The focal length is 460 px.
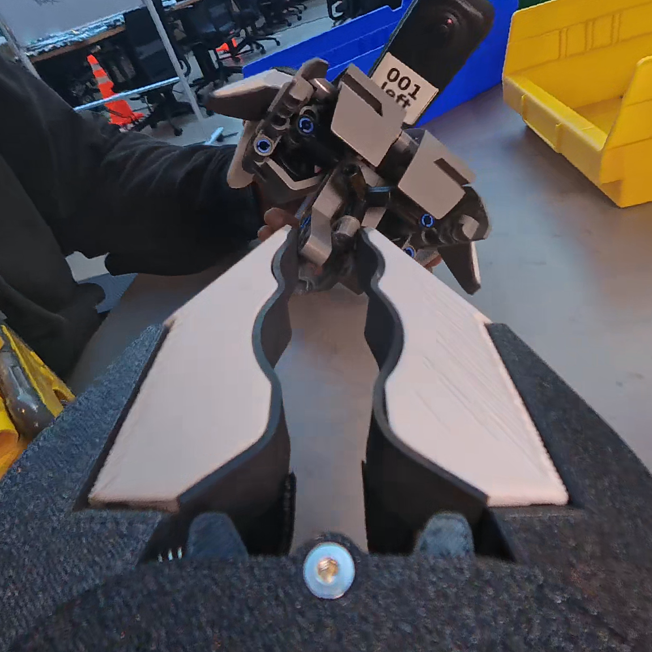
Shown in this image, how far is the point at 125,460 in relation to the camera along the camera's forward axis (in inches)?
2.79

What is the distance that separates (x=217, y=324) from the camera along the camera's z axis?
3.73 inches

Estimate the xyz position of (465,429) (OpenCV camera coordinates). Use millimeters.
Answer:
(22, 16, 74)

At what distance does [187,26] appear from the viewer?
3773mm

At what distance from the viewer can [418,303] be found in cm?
10.0

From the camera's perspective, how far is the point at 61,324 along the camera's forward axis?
337 millimetres

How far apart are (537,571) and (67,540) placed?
58mm

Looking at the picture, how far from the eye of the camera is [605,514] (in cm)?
6.4

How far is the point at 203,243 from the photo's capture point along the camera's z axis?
1.272 feet

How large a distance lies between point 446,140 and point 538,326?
0.953ft

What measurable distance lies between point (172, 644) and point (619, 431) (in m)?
0.206

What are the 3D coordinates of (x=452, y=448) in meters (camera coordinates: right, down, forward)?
(0.019, 0.018, 0.072)

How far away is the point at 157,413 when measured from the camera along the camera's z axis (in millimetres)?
77

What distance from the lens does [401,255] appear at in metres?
0.116

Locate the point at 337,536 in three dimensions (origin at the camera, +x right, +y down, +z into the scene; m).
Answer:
(0.005, 0.086, 0.203)
